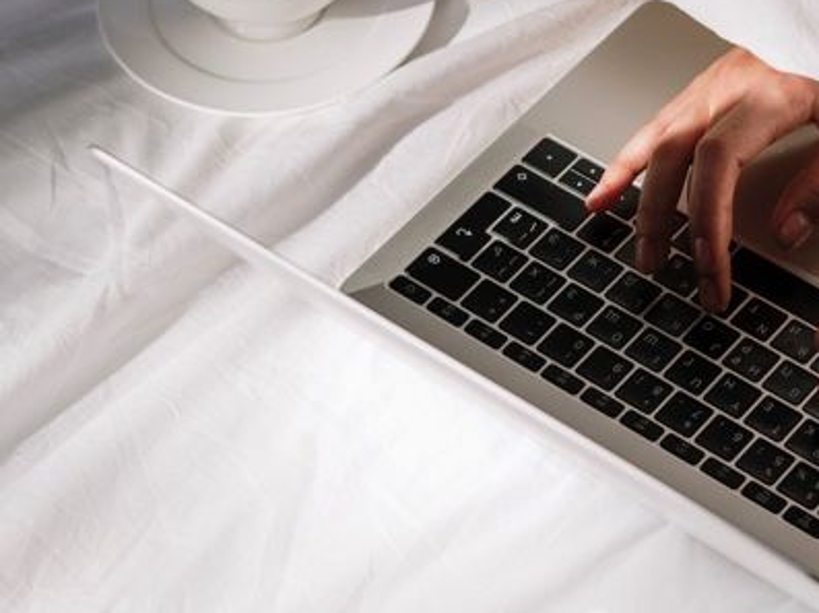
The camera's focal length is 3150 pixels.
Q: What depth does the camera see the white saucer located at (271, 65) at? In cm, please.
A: 140.8 centimetres.
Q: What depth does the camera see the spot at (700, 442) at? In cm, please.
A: 128.5 centimetres.
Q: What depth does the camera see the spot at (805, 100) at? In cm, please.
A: 137.9 centimetres.
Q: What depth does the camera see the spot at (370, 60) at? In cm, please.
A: 141.1 centimetres.
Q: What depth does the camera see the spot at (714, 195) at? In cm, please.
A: 132.6 centimetres.
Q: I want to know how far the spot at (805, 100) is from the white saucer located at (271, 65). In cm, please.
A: 24.0 centimetres.
